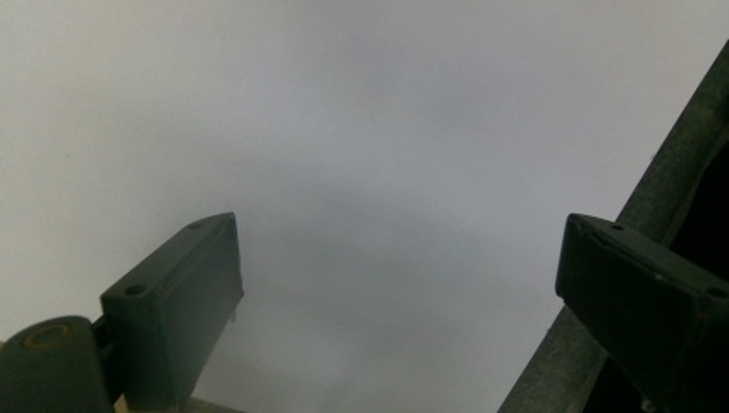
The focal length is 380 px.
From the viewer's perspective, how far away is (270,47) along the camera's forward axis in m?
0.175

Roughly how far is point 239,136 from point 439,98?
0.103 m

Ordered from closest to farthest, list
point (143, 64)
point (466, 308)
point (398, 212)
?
point (143, 64) → point (398, 212) → point (466, 308)

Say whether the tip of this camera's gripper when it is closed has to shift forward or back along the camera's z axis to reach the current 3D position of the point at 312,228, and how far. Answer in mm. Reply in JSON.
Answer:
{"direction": "forward", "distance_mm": 87}

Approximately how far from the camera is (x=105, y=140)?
0.173 meters

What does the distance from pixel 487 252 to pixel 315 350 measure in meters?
0.116

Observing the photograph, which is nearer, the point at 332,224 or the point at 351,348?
the point at 332,224

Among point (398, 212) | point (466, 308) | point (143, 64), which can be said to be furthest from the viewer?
point (466, 308)

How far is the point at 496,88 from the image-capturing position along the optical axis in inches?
7.82

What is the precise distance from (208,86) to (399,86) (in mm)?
92

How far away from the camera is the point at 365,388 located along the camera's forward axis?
230mm

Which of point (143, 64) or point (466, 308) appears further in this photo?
point (466, 308)

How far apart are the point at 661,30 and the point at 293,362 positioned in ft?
0.921

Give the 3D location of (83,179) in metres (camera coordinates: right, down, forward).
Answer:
(-0.133, -0.012, 0.175)

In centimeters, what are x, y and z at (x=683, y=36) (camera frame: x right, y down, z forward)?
(18.1, -9.6, 21.0)

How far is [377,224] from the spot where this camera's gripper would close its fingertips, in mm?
93

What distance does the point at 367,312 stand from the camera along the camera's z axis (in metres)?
0.218

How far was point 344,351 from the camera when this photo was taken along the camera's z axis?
22.2 cm

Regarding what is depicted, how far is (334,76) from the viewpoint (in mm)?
183

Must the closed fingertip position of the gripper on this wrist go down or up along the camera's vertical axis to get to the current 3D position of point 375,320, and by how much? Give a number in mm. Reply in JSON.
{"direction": "down", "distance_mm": 61}

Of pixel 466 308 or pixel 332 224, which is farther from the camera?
pixel 466 308

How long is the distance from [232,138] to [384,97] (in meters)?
0.078

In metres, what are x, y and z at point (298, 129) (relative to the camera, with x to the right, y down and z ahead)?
(-0.033, -0.038, 0.186)

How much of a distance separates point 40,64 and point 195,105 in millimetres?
64

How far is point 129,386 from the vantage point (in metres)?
0.064

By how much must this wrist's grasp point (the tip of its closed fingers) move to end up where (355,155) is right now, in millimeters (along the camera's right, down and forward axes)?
(-13, -33, 82)

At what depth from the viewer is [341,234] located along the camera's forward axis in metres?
0.203
